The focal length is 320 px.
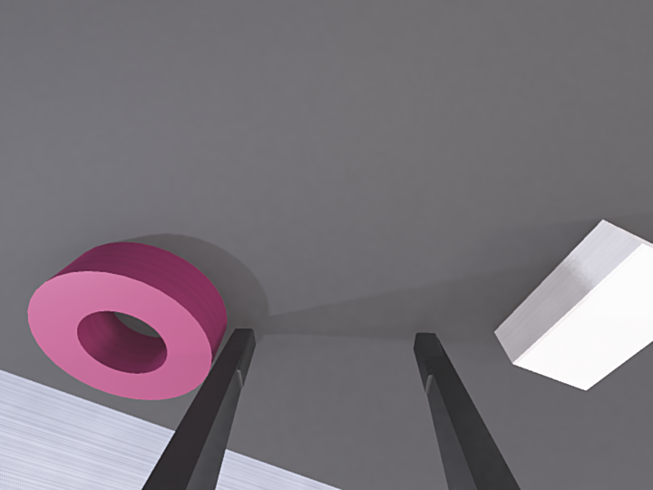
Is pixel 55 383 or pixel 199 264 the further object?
pixel 55 383

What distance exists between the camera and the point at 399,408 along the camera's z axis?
16.1 cm

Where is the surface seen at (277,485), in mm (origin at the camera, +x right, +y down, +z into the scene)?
(-75, 372, 497)

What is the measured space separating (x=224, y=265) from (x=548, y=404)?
0.166m

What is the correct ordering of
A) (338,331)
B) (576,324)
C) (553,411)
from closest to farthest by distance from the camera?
(576,324)
(338,331)
(553,411)

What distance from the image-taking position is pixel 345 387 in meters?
0.154

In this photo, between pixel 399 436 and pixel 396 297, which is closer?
pixel 396 297

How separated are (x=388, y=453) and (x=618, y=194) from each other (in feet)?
0.545

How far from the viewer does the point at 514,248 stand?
114 mm

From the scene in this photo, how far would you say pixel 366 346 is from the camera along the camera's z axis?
0.140 m

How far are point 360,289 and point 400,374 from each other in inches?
2.08

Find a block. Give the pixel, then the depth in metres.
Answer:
(586,310), 0.104 metres

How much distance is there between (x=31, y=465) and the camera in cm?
36.9

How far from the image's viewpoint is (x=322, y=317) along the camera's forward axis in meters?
0.132

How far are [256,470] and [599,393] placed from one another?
503mm

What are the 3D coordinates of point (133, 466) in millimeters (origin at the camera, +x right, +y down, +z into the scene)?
(-252, 289, 418)

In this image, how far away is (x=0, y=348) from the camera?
14.9cm

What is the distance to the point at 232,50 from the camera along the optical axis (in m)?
0.086
